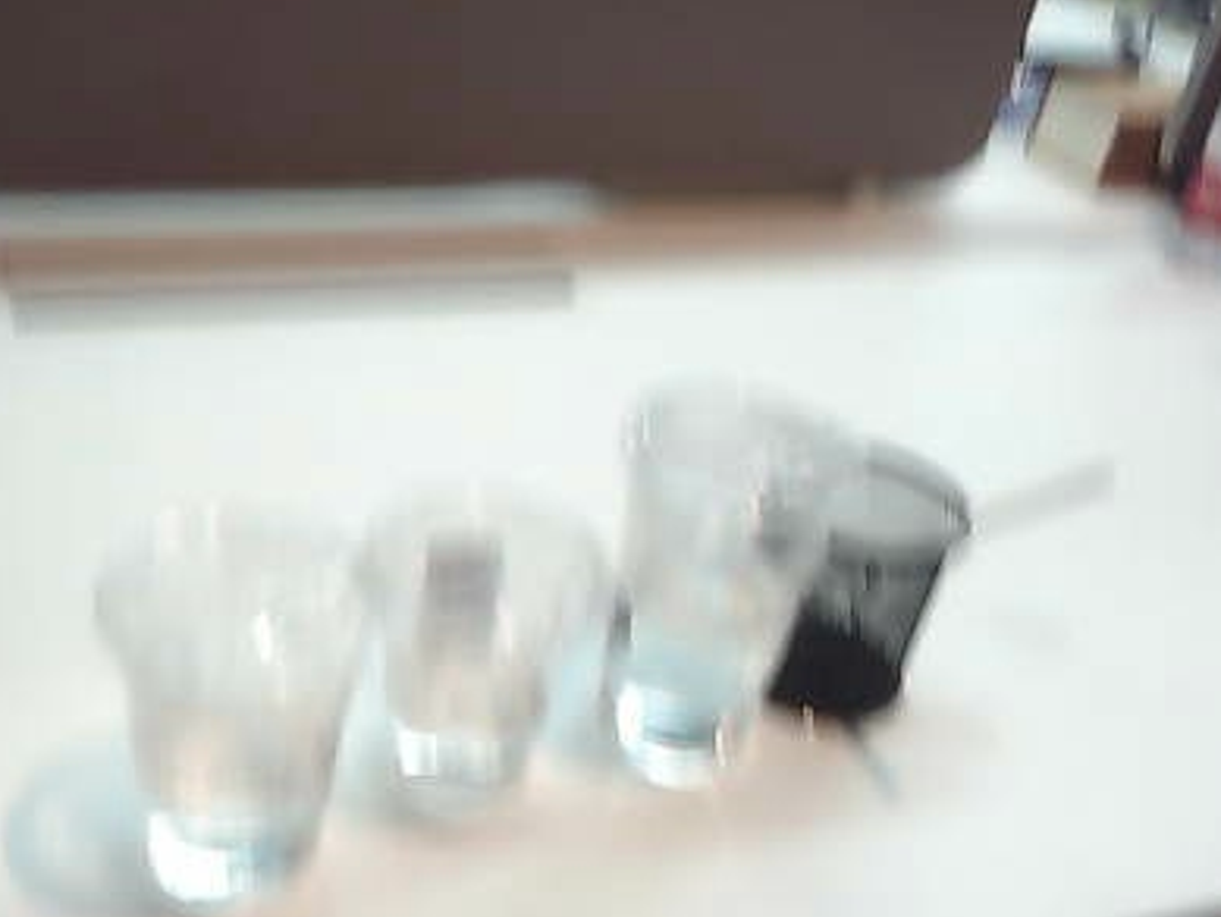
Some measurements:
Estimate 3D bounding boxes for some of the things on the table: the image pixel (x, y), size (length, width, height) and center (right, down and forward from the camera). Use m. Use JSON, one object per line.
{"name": "clear plastic cup", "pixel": [233, 635], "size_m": [0.081, 0.076, 0.126], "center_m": [-0.134, 0.096, 0.483]}

